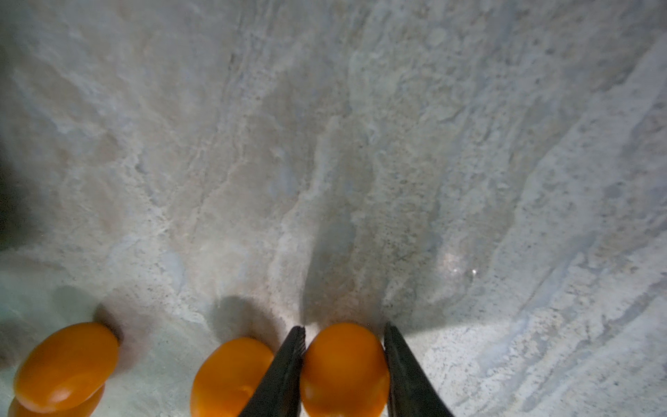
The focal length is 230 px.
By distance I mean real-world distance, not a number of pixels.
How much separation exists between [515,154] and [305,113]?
0.201ft

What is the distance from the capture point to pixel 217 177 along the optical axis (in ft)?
0.27

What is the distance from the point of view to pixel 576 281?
77 mm

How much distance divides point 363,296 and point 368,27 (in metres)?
0.08

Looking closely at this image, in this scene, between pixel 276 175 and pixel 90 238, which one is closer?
pixel 276 175

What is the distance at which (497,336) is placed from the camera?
9.0 cm

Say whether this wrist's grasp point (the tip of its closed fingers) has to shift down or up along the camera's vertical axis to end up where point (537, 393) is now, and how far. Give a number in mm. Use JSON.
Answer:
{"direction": "down", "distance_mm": 23}

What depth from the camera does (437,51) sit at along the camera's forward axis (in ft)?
0.20

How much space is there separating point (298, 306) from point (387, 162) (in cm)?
6.6

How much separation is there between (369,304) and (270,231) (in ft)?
0.15

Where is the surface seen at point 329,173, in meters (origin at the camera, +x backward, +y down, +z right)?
(-0.076, -0.010, -0.004)

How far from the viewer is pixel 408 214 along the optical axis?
0.08m

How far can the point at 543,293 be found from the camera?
0.265 ft

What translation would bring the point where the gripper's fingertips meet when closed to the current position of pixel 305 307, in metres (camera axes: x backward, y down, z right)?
(-0.003, -0.011, -0.014)

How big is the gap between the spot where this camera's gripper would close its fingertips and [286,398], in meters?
0.03

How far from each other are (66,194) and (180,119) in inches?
2.54

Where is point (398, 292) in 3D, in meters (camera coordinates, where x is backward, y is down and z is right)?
(-0.089, 0.031, 0.021)

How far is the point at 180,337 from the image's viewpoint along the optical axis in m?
0.12

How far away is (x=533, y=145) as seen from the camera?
6.5 cm

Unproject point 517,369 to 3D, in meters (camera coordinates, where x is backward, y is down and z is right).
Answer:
(-0.095, 0.062, 0.070)

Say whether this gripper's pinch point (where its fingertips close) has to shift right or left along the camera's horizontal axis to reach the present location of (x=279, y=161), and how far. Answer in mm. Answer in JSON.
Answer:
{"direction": "left", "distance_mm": 20}

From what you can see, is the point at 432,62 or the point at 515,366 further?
the point at 515,366

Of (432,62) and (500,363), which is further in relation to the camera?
(500,363)

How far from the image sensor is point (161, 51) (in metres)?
0.07

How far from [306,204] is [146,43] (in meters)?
0.07
